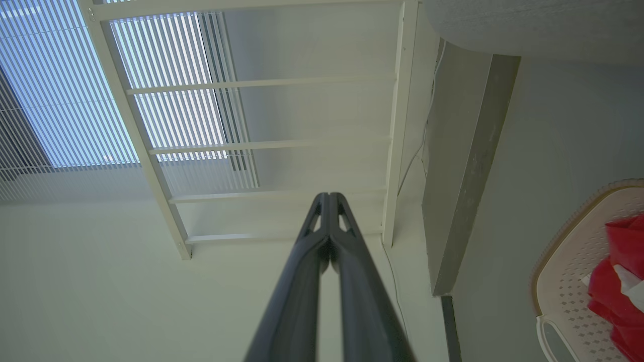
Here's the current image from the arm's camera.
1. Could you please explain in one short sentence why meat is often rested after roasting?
Resting helps the meat keep its juices when it is sliced.
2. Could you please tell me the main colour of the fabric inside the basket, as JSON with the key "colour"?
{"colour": "red"}
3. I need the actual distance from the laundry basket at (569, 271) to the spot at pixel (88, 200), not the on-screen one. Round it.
About 165 centimeters
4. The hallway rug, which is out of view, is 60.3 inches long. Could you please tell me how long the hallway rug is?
60.3 inches
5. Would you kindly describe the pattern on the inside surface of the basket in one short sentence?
It is dotted with many small holes.
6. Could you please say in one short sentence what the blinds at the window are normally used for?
They are normally used to control light and give privacy.
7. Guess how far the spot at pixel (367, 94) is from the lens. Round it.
About 96 centimeters
